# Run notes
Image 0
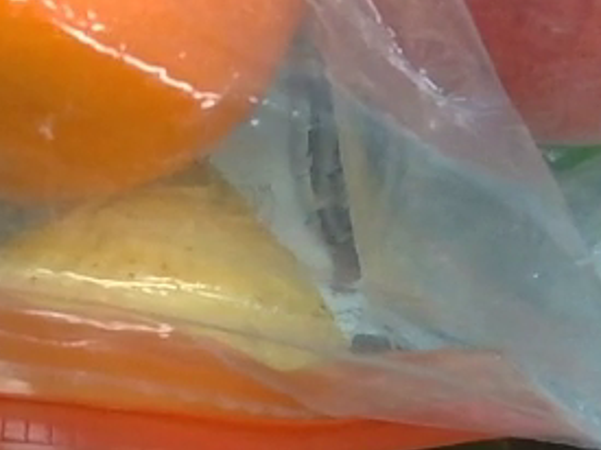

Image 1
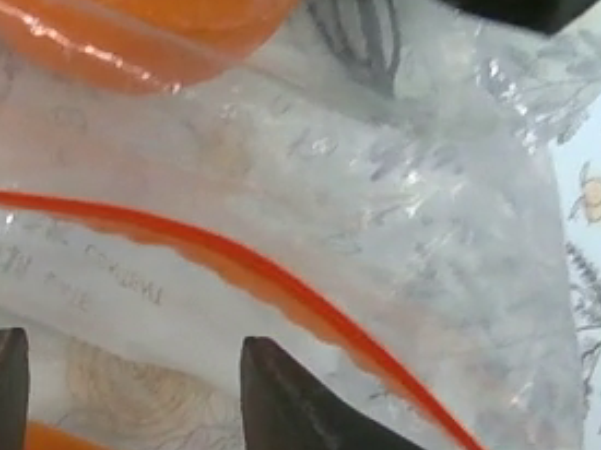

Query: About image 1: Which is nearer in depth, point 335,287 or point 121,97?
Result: Point 121,97
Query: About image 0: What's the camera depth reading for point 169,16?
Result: ~11.7 centimetres
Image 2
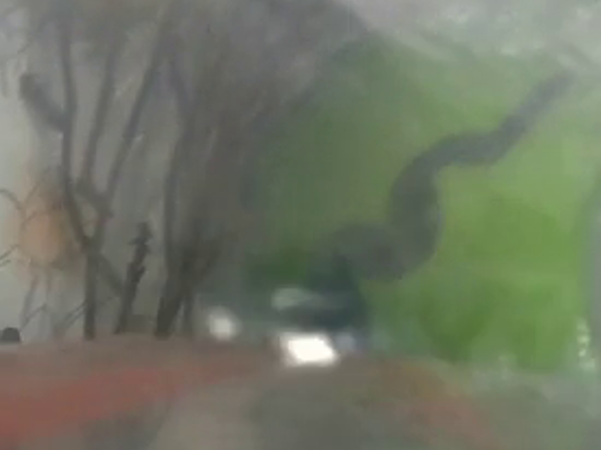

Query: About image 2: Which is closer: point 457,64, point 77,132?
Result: Point 77,132
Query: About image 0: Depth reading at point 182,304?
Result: ~11.7 centimetres
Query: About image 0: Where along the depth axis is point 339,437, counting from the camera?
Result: ~10.8 centimetres
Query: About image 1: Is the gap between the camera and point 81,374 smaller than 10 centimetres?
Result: Nope
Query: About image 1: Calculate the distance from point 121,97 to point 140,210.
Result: ~2.7 centimetres
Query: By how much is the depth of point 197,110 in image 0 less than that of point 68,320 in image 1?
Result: 6.7 centimetres
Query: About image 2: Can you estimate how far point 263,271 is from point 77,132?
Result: ~5.2 centimetres
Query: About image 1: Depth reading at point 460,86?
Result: ~25.9 centimetres
